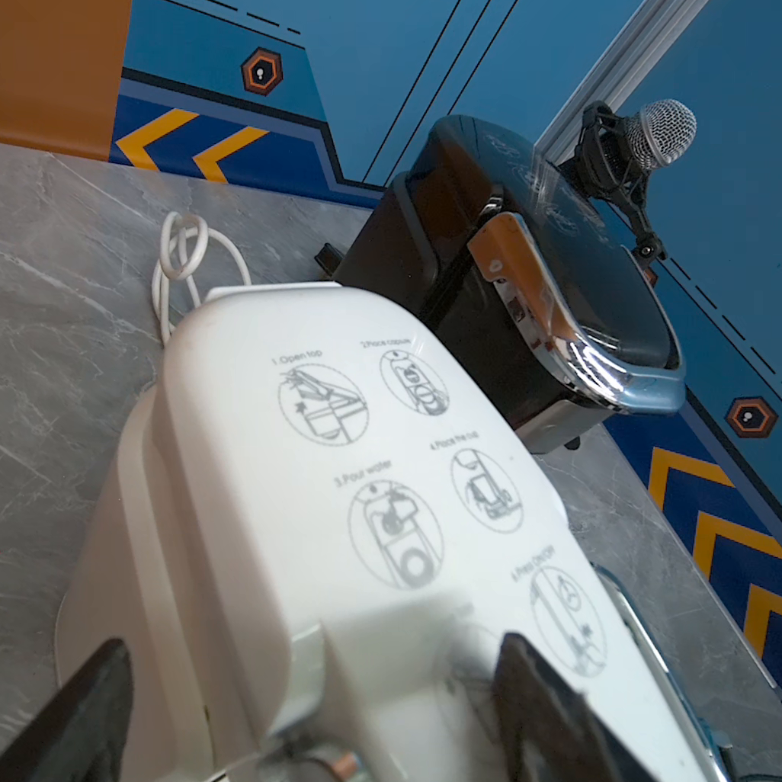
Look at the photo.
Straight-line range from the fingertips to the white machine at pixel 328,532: 2.3cm.
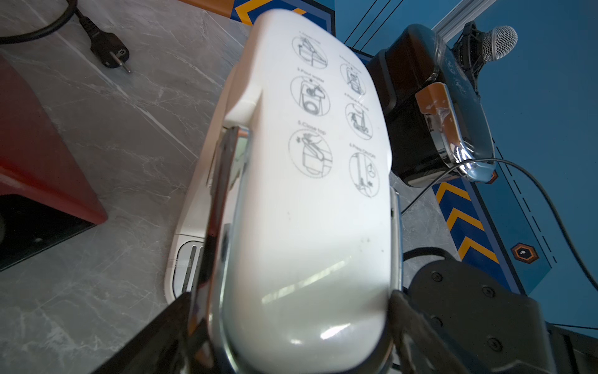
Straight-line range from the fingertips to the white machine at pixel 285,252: 3.7cm.
